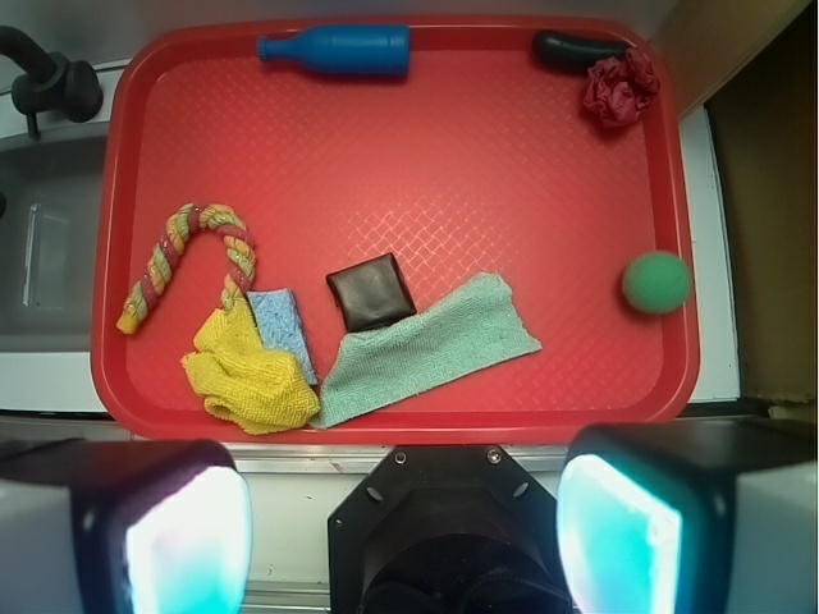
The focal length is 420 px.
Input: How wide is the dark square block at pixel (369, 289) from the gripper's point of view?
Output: about 4.6cm
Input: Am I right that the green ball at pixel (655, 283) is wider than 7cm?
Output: no
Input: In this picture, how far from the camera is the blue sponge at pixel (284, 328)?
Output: about 28.4cm
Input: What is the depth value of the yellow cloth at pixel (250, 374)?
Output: about 27.4cm
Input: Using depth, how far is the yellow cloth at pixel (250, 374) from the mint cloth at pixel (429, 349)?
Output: about 12.0cm
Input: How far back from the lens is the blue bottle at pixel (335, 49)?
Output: about 29.9cm
